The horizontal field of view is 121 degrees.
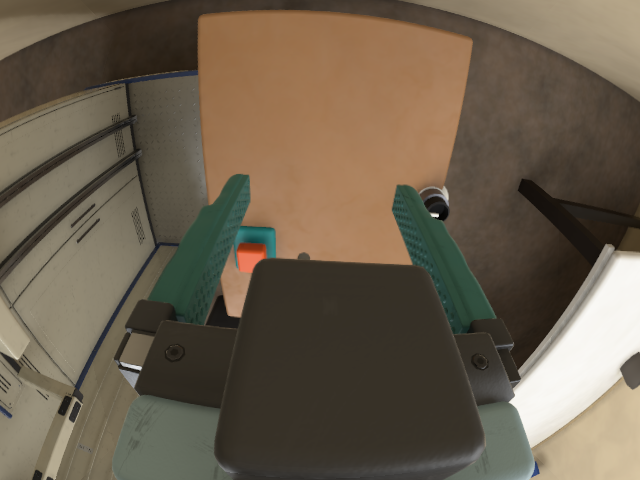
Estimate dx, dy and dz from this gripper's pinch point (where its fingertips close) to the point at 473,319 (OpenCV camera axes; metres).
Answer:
(0.045, 0.051, -0.084)

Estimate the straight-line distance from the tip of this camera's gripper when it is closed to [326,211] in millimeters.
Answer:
338

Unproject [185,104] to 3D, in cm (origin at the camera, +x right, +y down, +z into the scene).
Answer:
(-48.7, -49.1, 95.2)

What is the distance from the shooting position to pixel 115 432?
0.578 m

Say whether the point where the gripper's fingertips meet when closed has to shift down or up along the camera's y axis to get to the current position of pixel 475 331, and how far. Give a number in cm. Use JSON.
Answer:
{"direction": "down", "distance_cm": 5.4}

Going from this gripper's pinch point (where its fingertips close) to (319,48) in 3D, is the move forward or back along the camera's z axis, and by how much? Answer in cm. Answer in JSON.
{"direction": "forward", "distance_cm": 19.0}

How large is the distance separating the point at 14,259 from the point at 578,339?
181.6 cm

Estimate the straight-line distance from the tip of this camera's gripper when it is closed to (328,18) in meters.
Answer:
0.317

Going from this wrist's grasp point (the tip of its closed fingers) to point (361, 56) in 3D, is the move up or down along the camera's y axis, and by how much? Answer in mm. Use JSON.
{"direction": "up", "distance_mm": 225}

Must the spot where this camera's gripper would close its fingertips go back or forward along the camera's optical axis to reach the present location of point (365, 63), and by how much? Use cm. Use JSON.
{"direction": "forward", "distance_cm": 20.2}

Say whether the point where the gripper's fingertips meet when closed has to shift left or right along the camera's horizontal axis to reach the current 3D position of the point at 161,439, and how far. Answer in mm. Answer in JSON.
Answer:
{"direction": "left", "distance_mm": 29}

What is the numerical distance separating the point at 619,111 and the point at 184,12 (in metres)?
2.207

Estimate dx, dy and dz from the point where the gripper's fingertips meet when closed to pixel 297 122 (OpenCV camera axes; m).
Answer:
(-0.034, -0.144, 0.252)

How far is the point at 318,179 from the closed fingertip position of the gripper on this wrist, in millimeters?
312

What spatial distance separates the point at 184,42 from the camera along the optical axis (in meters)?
0.945

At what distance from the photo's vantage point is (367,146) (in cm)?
43.9

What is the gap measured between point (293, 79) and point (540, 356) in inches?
51.96

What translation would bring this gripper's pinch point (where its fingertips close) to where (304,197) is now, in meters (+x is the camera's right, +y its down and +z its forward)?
(-0.027, -0.042, 0.322)

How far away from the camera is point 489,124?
1131mm

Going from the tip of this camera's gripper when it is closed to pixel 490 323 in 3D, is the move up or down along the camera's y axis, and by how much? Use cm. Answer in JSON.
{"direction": "down", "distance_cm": 5.2}
